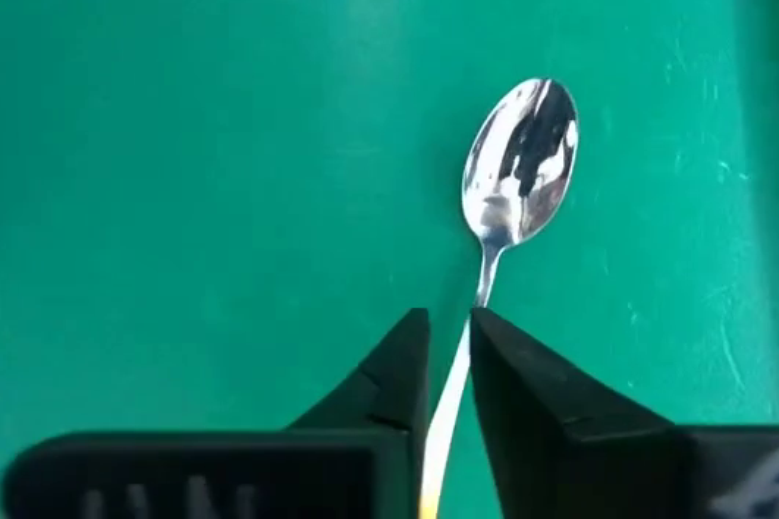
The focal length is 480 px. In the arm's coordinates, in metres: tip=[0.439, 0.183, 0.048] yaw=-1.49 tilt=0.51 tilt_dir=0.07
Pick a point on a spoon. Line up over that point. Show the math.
Spoon: pixel (520, 164)
Going straight down, the gripper lands at: (450, 332)
Gap right in the picture ≈ 0.021 m
Gap up in the picture ≈ 0.050 m
Picture right, in the arm's axes = (cos(yaw), sin(yaw)) = (cos(-1.49), sin(-1.49)) = (0.081, -0.997)
Picture up, in the arm's axes = (-sin(yaw), cos(yaw)) = (0.997, 0.081)
Move = gap right × picture right + gap up × picture up = 0.021 × (0.081, -0.997) + 0.050 × (0.997, 0.081) = (0.052, -0.017) m
New position = tip + move = (0.439, 0.183) + (0.052, -0.017) = (0.491, 0.166) m
Length of the move = √(0.052² + (-0.017)²) = 0.055 m
Lined up to begin with (within 0.02 m)? 0.055 ≥ 0.02, so no
